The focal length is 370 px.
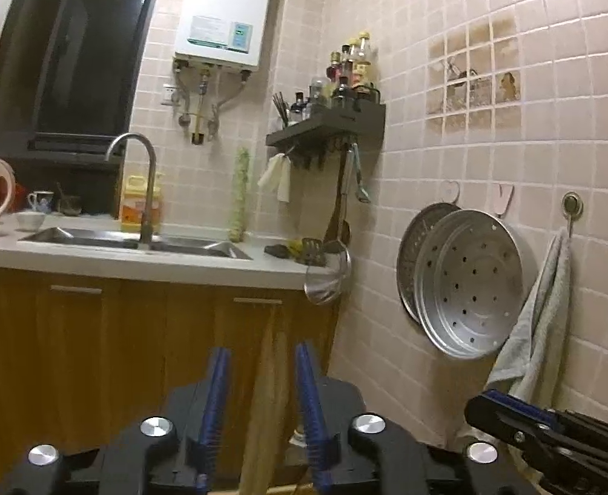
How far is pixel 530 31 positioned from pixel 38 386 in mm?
1467

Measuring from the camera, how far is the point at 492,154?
0.640 m

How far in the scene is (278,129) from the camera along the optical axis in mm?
1340

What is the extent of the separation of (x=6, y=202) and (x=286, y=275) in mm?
888

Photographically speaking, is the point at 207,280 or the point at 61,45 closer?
the point at 207,280

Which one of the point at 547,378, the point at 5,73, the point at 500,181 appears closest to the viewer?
the point at 547,378

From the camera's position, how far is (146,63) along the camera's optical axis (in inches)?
51.49

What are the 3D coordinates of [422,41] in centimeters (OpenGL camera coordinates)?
(31.7, 53.0, -82.4)

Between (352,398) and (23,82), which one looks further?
(23,82)

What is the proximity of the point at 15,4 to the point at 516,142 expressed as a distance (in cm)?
199.7

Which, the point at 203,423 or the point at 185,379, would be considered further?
the point at 185,379

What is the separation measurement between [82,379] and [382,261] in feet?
2.929

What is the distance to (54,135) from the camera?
4.084 feet

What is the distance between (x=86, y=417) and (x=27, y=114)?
49.13 inches

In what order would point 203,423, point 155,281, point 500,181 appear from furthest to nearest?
1. point 155,281
2. point 500,181
3. point 203,423

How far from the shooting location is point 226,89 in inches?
55.87

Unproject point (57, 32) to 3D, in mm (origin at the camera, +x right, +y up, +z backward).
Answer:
(-1047, 975, -1169)

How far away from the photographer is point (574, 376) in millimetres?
435

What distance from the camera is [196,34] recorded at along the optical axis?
124.6cm

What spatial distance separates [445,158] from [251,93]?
1000mm

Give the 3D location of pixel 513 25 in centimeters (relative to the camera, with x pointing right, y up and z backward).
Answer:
(42.6, 43.8, -55.5)

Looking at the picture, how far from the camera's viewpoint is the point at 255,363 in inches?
41.76

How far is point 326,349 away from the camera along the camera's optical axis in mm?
1146
